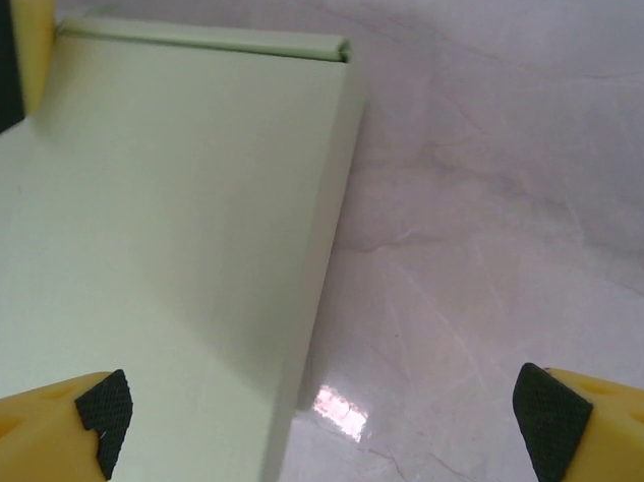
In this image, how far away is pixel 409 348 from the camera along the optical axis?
16.1 centimetres

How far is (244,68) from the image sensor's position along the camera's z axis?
0.446 feet

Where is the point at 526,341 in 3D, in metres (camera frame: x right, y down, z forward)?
(0.077, 0.038, 0.151)

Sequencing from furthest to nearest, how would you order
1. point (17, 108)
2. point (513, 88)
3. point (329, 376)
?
point (329, 376) → point (513, 88) → point (17, 108)

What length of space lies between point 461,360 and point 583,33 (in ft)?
0.407

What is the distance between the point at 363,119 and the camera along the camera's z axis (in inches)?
6.08

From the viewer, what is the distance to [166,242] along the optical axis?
0.147 metres

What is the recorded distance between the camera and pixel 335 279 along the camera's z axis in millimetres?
165

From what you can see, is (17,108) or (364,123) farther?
(364,123)

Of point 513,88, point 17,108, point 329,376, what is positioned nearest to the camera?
point 17,108

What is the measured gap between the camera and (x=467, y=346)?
0.156m

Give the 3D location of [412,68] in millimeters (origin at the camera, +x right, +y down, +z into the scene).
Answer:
(34, -64, 148)

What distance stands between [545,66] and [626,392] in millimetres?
111

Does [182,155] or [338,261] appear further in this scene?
[338,261]

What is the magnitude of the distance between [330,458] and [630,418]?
5.32 inches

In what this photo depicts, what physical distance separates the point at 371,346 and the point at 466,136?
9.0 cm

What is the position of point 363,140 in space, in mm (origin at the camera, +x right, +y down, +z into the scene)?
(16, -39, 155)

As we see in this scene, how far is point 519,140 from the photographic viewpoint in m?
0.143

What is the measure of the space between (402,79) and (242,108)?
0.061m

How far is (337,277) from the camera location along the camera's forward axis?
0.539 feet

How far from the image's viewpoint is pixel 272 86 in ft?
0.439

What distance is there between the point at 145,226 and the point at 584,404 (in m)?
0.141
